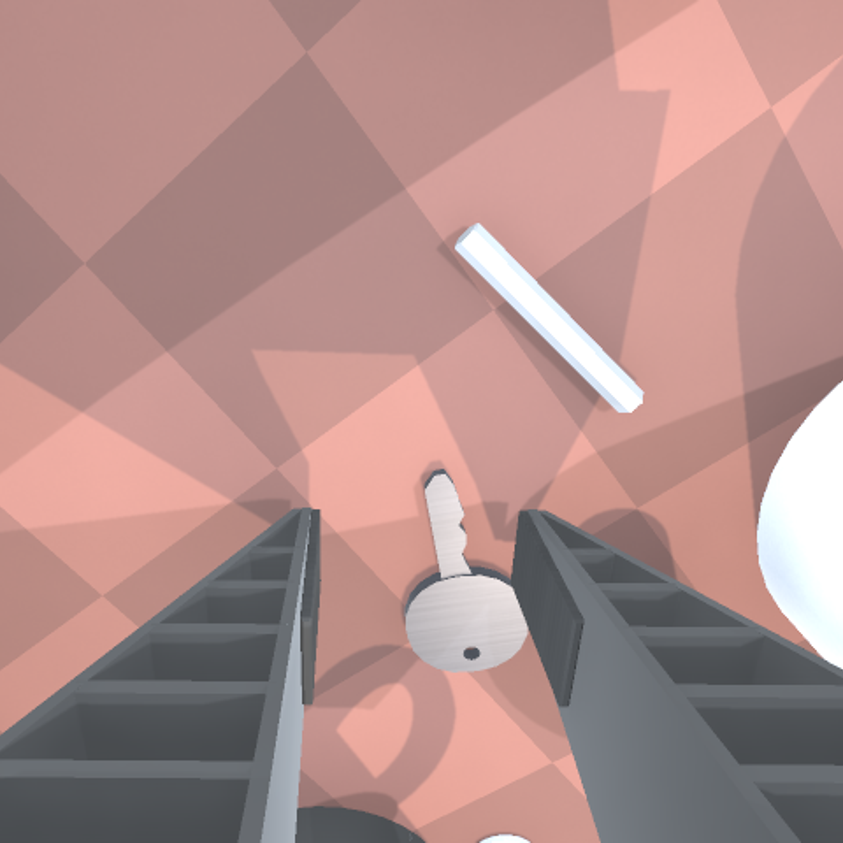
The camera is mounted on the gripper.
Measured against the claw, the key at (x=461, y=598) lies right.
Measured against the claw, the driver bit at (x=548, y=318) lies right.
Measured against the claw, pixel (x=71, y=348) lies left.
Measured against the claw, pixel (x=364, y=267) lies left.
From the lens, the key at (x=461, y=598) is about 14.5 cm away.
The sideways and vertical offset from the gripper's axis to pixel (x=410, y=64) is 0.4 cm left and 9.0 cm up.
